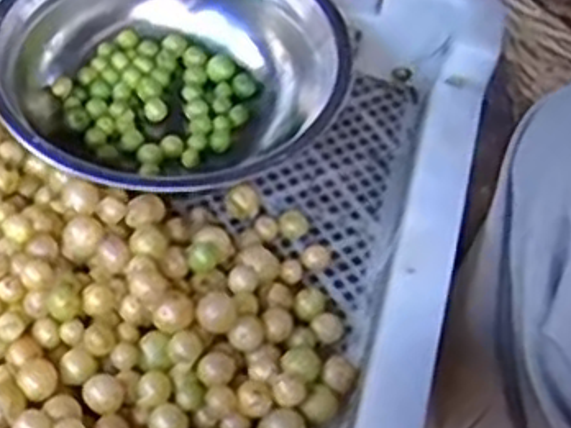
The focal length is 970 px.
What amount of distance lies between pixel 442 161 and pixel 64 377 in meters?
0.209

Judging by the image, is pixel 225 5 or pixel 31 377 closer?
pixel 31 377

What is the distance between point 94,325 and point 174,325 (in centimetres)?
3.6

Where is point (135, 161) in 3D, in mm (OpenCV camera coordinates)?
(-80, -28, 517)

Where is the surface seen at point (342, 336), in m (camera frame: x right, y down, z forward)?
(0.026, 0.057, 0.460)

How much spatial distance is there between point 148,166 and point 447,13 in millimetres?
180

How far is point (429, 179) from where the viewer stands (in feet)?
1.573

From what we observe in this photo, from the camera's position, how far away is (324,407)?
42.6cm

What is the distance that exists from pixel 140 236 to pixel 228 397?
0.281ft

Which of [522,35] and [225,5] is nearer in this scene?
[225,5]

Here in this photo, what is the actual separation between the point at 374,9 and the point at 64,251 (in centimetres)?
23.1

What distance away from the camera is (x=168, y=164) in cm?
51.9

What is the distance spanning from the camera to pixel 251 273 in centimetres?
46.0

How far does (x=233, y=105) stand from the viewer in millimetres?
547

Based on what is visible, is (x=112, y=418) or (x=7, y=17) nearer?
(x=112, y=418)

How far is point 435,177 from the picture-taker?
0.479m

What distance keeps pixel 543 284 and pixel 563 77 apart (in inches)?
18.10

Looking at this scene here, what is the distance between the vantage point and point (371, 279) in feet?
1.602

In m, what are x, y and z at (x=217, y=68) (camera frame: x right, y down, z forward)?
(-0.039, -0.082, 0.556)

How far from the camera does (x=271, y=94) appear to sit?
0.545 m

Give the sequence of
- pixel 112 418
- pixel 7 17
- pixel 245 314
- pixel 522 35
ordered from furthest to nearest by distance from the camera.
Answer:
pixel 522 35
pixel 7 17
pixel 245 314
pixel 112 418

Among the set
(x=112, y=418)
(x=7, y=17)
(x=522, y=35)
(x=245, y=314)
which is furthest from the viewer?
(x=522, y=35)

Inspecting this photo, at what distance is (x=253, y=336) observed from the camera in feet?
1.414
